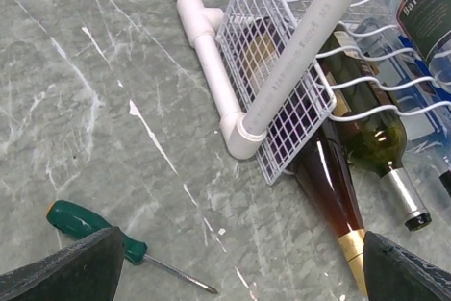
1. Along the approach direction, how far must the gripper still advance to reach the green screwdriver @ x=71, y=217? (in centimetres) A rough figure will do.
12
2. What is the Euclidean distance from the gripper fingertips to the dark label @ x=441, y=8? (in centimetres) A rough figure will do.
42
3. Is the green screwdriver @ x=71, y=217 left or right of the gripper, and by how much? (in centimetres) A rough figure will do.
15 to the left
